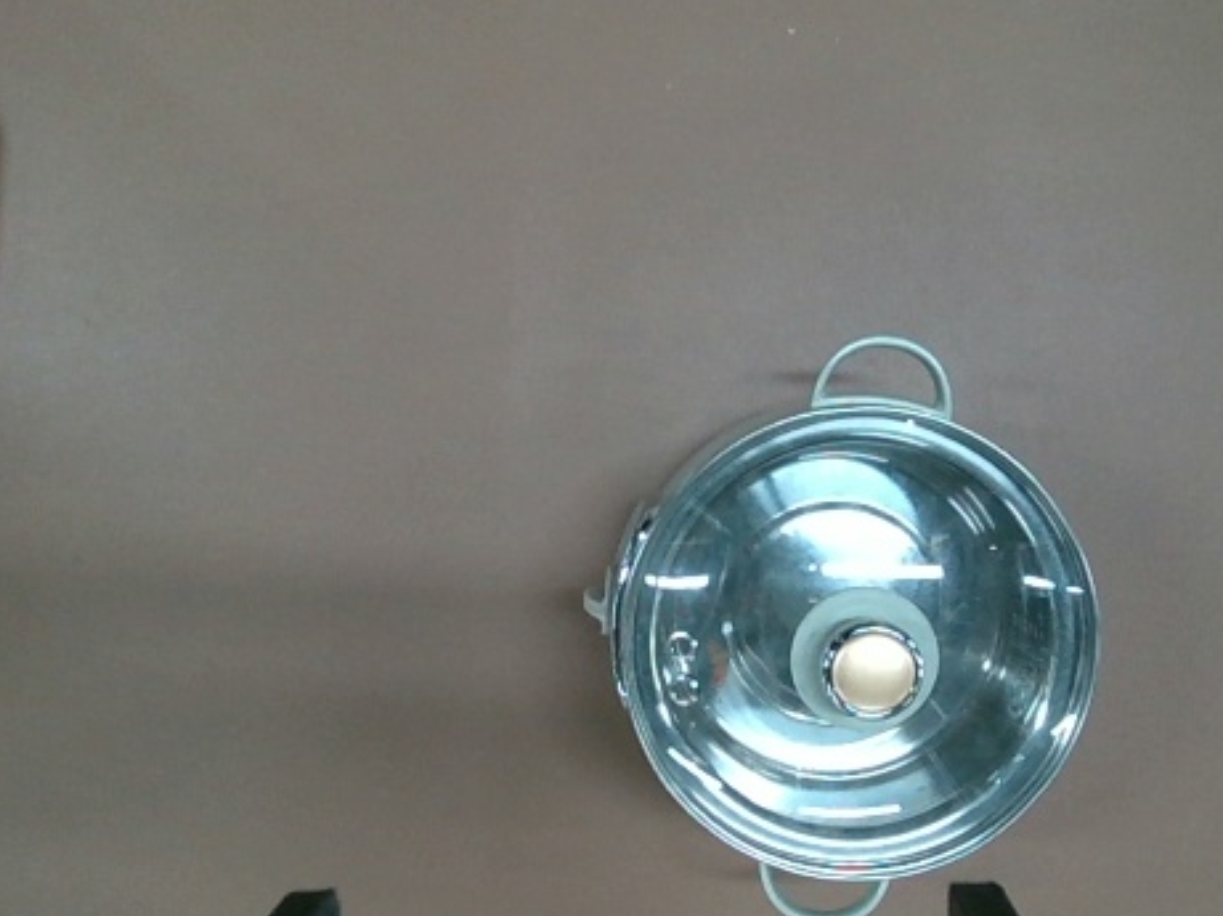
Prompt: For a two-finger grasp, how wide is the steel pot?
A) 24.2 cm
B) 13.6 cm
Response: A

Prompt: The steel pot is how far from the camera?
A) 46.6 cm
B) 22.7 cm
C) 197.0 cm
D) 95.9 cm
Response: A

